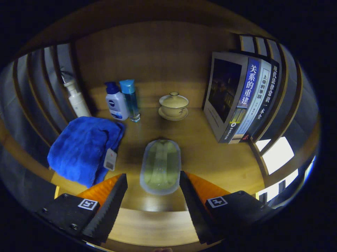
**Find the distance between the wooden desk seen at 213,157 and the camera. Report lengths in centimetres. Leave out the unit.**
24.9

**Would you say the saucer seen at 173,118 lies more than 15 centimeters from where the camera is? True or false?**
true

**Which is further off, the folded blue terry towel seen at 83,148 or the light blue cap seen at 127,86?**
light blue cap

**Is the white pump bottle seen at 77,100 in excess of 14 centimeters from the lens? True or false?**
true

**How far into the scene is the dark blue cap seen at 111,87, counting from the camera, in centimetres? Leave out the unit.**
27.5

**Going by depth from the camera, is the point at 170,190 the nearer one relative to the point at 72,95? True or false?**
true

